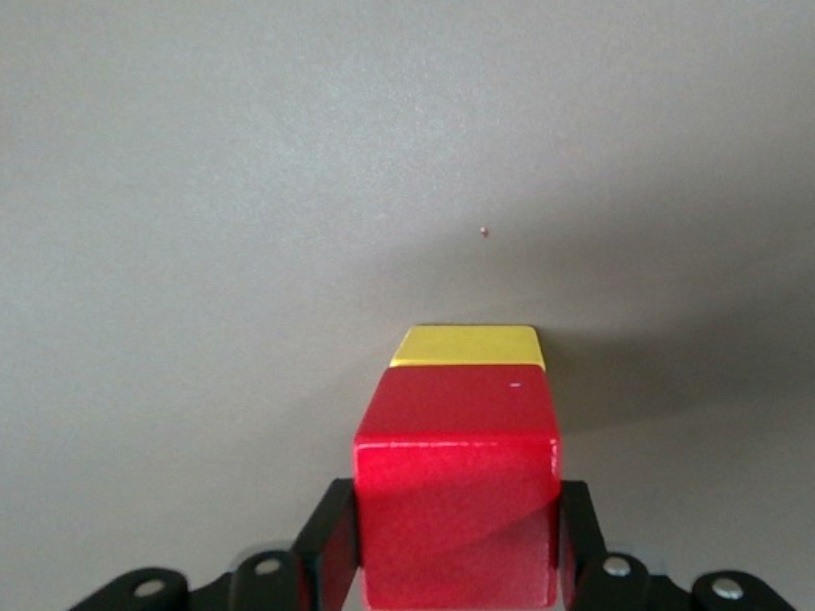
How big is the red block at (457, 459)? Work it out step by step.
Real size: about 6.7 cm
Opposite edges: (457, 365), (457, 608)
Apparent size = 608 - 365 = 243 px
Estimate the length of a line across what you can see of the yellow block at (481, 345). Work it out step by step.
Real size: about 4.9 cm
Opposite edges: (401, 344), (540, 347)
Apparent size = sqrt((540 - 401)^2 + (347 - 344)^2) = 139 px
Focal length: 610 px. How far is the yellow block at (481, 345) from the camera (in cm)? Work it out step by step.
Distance = focal length * real size / apparent size = 610 * 4.9 / 139 = 21.5 cm
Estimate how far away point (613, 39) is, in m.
0.219
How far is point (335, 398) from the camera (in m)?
0.242
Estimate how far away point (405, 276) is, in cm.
23.4
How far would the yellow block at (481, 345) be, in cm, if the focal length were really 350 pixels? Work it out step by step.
Distance = focal length * real size / apparent size = 350 * 4.9 / 139 = 12.3 cm
